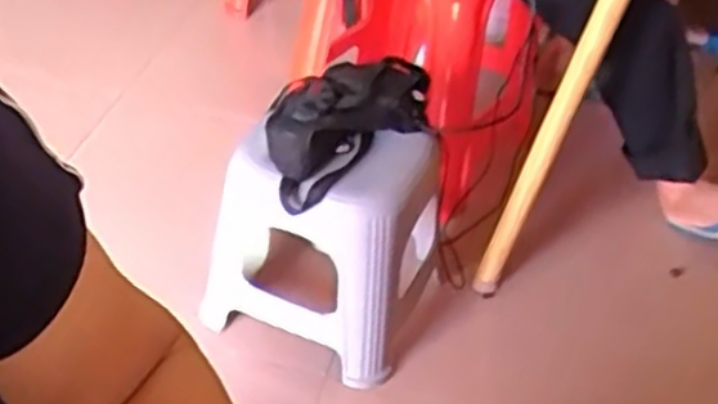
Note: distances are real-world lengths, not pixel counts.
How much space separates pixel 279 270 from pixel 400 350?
229mm

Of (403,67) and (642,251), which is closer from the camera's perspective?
(403,67)

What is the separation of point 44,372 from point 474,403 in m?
1.142

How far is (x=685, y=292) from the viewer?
1691 millimetres

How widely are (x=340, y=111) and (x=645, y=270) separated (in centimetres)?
75.4

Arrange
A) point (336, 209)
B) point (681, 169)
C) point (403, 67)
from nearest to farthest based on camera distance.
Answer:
point (336, 209) → point (403, 67) → point (681, 169)

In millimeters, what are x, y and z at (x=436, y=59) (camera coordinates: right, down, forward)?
(142, -264, 1701)

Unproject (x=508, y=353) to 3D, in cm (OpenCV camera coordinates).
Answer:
(23.4, 23.8, 143.0)

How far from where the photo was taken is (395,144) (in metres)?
1.329

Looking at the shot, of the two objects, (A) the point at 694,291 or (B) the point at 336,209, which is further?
(A) the point at 694,291

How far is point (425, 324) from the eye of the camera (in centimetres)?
147.8

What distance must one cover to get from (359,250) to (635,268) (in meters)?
0.723

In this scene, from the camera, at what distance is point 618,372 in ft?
4.687

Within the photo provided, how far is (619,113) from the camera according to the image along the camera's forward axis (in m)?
1.628

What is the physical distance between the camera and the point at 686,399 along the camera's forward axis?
1386mm

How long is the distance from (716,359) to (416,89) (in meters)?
0.676

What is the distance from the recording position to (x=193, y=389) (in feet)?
1.119

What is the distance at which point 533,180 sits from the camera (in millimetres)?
1446

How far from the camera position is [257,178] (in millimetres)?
1242

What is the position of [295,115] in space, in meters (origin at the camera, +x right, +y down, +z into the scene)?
(-0.092, -0.123, 1.277)

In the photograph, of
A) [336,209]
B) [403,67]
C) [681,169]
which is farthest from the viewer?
[681,169]

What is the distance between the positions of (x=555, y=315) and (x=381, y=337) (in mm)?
342
